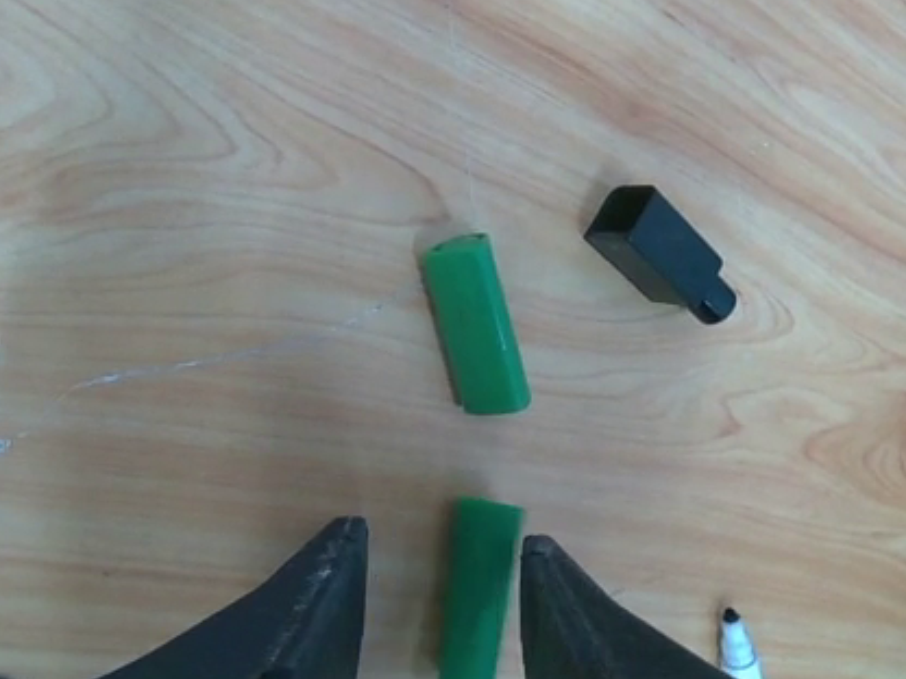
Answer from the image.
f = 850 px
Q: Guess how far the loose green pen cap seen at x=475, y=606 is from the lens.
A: 16.0 cm
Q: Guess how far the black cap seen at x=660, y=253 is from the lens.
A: 15.7 cm
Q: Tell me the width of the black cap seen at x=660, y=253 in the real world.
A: 1.5 cm
